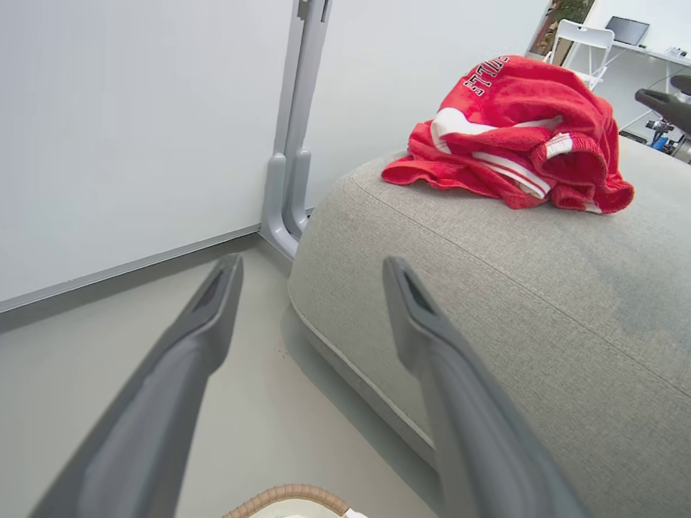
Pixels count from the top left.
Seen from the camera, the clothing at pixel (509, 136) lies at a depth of 0.38 meters.
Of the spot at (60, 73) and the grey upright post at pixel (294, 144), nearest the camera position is the spot at (60, 73).
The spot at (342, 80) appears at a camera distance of 0.69 meters.
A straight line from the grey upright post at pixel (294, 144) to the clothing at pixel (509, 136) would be 0.42 meters long.
